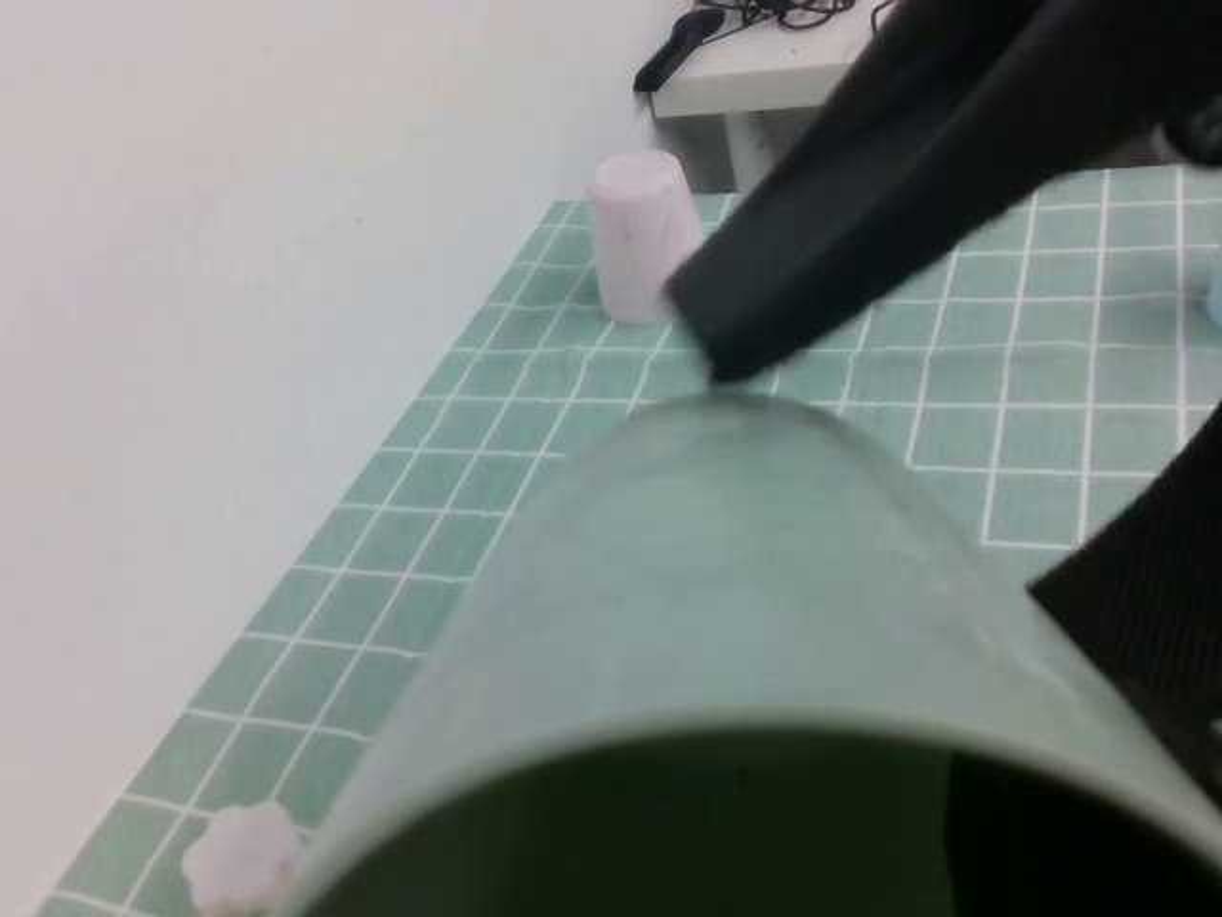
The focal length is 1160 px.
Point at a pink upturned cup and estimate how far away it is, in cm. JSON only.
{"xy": [640, 234], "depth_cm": 62.8}
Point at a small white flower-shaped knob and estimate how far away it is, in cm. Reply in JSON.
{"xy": [239, 853], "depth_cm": 29.8}
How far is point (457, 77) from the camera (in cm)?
65.5
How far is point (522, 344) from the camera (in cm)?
68.3
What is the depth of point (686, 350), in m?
0.644
